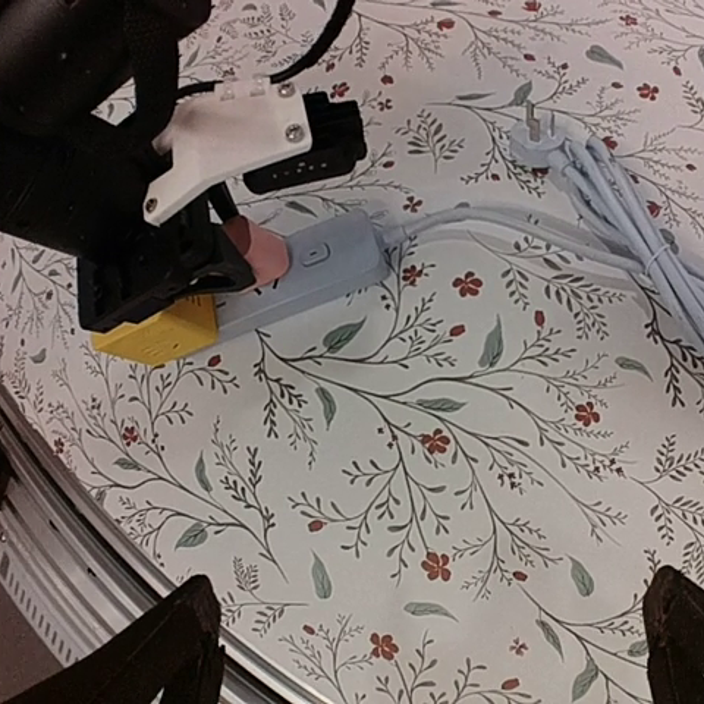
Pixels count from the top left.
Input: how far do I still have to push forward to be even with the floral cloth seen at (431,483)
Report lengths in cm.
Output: 16.2 centimeters ahead.
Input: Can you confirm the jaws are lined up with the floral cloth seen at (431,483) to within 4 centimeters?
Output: no
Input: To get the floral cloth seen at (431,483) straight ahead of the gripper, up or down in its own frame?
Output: The gripper should go down.
